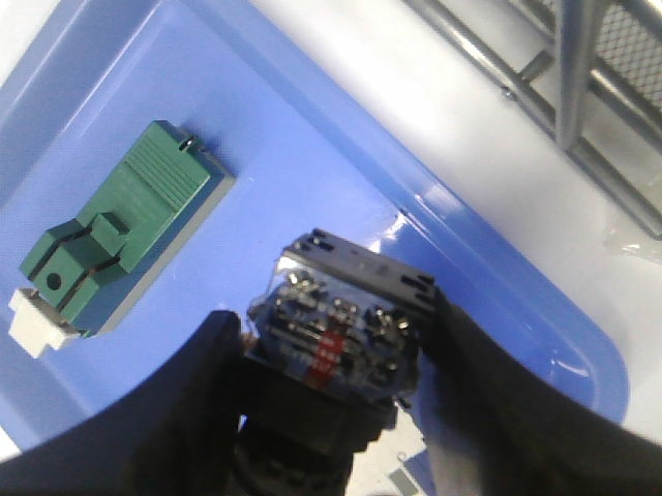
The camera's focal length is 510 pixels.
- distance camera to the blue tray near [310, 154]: 10.5 in
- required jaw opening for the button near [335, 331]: 1.4 in
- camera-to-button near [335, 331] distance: 4.2 in
